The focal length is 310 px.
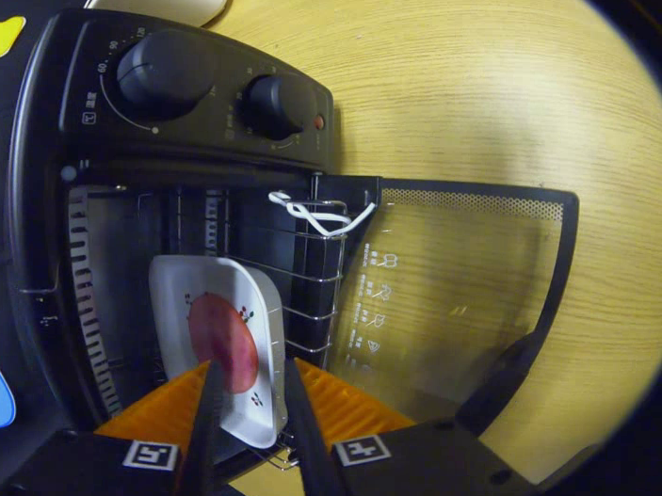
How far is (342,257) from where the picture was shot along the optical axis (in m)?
0.191

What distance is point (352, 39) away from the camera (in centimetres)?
19.3

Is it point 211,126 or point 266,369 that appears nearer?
point 211,126

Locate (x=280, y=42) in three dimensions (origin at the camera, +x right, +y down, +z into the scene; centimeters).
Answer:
(-3.2, -21.8, 22.4)

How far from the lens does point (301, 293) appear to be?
203mm

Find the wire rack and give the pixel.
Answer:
(314, 265)

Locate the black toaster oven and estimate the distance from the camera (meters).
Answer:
(188,90), 0.090 meters

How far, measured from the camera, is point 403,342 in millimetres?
219

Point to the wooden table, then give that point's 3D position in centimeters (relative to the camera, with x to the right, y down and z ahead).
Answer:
(469,58), at (10.8, -14.3, 15.8)

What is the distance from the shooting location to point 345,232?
17.7cm

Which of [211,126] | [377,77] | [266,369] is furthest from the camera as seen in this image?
[377,77]

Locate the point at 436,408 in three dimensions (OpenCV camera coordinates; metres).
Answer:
(0.095, 0.145, 0.209)

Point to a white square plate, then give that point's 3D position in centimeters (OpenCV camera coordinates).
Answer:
(206,280), at (-7.4, 2.3, 17.5)

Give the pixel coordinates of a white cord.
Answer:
(319, 221)

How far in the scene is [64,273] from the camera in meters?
0.078

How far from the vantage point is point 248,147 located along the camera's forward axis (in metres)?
0.134

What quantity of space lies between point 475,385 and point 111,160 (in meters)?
0.268

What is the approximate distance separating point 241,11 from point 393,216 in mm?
300

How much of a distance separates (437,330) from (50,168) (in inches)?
9.41

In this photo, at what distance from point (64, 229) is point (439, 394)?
0.263m

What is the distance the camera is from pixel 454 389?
0.660 feet

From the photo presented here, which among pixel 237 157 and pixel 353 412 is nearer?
pixel 353 412
